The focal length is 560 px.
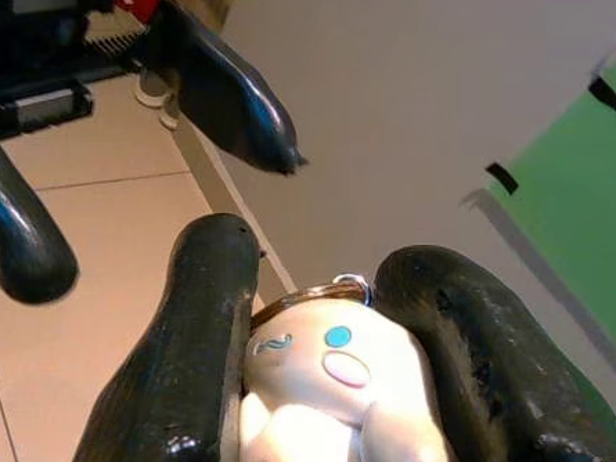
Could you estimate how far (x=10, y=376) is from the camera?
0.889 meters

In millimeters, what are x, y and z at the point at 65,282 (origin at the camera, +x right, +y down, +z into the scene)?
(-49, 11, 110)

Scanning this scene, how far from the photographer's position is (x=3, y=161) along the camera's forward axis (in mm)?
113

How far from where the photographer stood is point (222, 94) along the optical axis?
6.58 inches

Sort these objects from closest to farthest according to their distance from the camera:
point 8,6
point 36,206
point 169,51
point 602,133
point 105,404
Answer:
point 105,404, point 36,206, point 8,6, point 169,51, point 602,133

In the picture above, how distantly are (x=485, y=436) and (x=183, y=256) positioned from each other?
5.1 cm

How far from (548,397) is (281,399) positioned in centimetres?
3.4

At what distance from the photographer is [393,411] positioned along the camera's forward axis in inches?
2.88

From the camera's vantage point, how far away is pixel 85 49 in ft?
0.553

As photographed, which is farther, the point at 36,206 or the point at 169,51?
the point at 169,51

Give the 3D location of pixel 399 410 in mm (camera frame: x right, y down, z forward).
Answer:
(12, 23, 73)

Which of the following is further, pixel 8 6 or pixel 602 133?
pixel 602 133

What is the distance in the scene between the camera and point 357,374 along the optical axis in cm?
7.6

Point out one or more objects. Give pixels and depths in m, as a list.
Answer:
- white plush charm (323, 432): 0.074 m

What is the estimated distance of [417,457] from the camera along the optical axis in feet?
0.224

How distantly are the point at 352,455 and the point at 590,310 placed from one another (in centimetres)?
67.3

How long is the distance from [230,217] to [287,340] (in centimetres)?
2.9

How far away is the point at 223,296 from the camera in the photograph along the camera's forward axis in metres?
0.079
